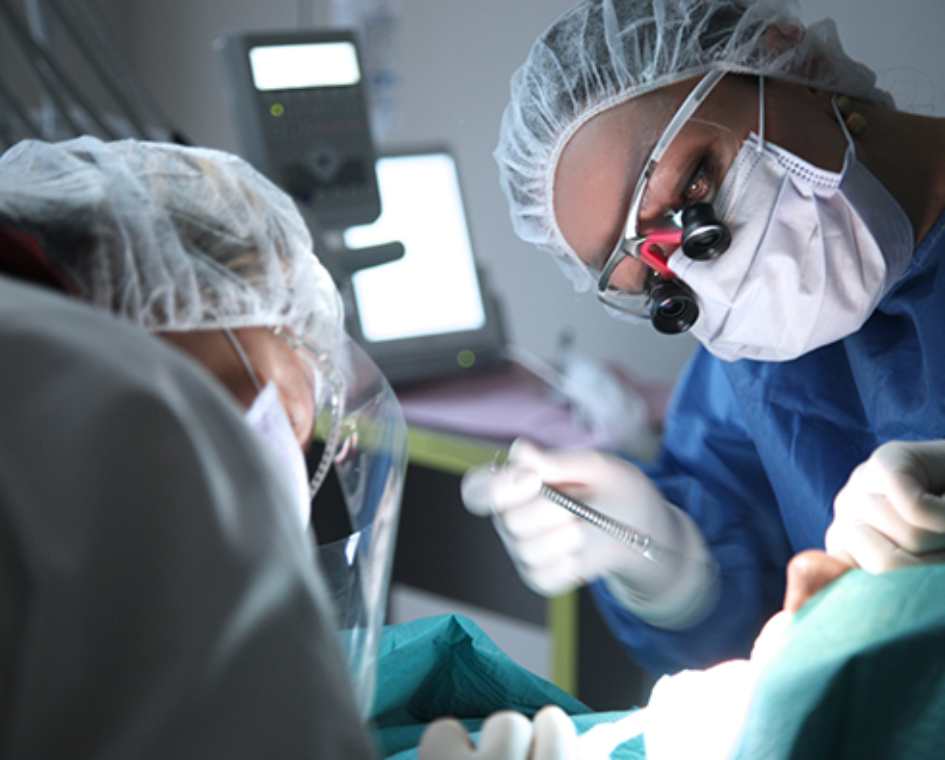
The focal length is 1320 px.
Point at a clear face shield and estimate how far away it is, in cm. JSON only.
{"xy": [358, 491], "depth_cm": 65.8}
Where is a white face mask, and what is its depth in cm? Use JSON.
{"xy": [795, 254], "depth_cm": 72.5}
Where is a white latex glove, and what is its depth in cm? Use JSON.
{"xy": [586, 545], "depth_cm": 80.1}
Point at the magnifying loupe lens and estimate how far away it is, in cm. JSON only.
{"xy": [703, 233], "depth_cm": 70.4}
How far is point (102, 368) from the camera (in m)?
0.437
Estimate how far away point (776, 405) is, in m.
0.815
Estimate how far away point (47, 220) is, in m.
0.525
